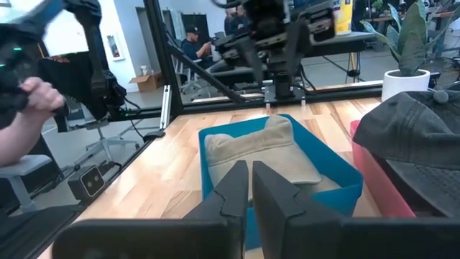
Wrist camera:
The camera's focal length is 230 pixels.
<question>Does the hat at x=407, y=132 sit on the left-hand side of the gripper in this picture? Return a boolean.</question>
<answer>false</answer>
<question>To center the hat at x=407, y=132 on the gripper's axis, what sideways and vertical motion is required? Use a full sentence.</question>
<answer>The sideways and vertical offset from the gripper's axis to the hat at x=407, y=132 is 0.204 m right and 0.043 m down.</answer>
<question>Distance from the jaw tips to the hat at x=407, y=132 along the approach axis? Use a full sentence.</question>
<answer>The forward offset of the hat at x=407, y=132 from the gripper's fingertips along the approach axis is 0.163 m.</answer>
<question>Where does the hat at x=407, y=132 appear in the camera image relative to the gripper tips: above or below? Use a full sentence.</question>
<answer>The hat at x=407, y=132 appears above the gripper tips in the camera image.</answer>
